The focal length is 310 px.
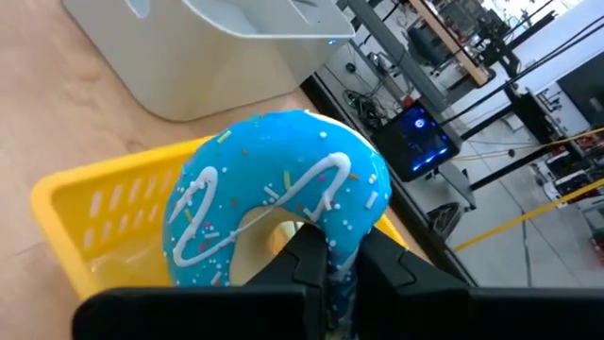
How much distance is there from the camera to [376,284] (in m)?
0.07

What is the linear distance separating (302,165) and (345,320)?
0.04 m

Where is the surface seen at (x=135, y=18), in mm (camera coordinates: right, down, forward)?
(-86, -79, 155)

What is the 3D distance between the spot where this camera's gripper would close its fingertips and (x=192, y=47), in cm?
11.5

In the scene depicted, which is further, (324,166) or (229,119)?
(229,119)

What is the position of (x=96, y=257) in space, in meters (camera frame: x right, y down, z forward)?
(-0.094, 0.039, 0.138)

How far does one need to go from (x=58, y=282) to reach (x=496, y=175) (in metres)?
3.47

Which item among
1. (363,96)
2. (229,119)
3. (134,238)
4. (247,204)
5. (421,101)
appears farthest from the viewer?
(363,96)

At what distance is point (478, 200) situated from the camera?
3020mm

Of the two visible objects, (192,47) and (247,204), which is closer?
(247,204)

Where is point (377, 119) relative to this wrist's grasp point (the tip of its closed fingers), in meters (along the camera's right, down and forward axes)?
(0.611, -0.449, 2.416)

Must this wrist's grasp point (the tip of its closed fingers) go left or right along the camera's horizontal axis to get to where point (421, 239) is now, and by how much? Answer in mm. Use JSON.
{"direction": "right", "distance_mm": 113}

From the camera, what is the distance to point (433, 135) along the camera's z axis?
7.210 feet

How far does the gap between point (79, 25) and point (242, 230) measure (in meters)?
0.20

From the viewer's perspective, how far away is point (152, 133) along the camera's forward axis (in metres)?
0.19

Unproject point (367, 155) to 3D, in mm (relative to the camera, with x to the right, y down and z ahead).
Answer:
(18, -4, 85)

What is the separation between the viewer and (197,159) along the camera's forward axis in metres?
0.09

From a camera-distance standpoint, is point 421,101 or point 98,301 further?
point 421,101

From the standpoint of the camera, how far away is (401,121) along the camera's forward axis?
7.392 feet

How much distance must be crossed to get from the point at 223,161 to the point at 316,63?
0.22 metres

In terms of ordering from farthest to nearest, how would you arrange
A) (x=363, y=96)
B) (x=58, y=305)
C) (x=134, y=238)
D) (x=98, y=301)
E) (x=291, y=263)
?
1. (x=363, y=96)
2. (x=134, y=238)
3. (x=58, y=305)
4. (x=291, y=263)
5. (x=98, y=301)

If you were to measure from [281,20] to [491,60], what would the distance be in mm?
3087

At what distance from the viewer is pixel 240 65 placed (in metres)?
0.19

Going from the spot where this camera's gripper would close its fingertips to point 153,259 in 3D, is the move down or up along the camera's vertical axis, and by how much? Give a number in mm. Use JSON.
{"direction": "down", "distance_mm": 25}

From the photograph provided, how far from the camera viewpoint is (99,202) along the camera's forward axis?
0.12m

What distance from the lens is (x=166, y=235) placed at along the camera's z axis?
97mm

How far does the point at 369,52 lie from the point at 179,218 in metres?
3.15
